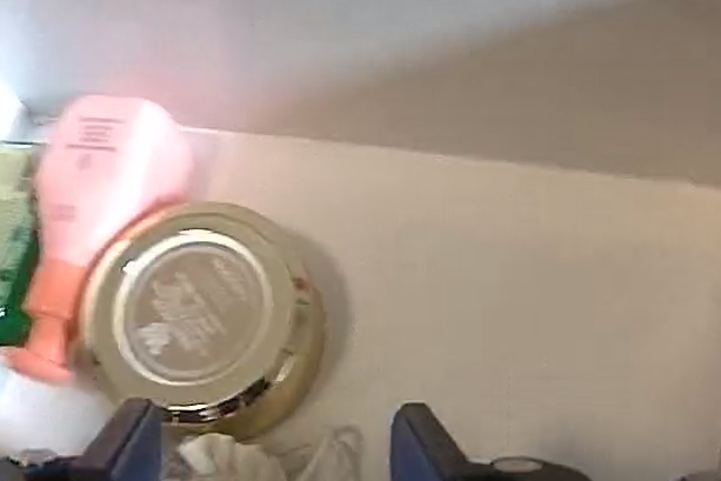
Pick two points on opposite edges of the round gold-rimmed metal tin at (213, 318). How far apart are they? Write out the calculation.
Real span ≈ 8.4 cm
Opposite edges: (97, 261), (320, 372)
Span in the image = √((320 − 97)² + (372 − 261)²) = 249 px
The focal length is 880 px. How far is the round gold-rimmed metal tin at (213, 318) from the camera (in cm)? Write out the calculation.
Distance = focal length × real span / span in the image = 880 × 8.4 / 249 = 29.7 cm
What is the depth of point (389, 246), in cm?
30.7
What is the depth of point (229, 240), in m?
0.290
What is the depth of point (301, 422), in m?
0.284
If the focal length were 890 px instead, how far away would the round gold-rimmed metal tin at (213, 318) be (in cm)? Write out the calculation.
Distance = focal length × real span / span in the image = 890 × 8.4 / 249 = 30.0 cm
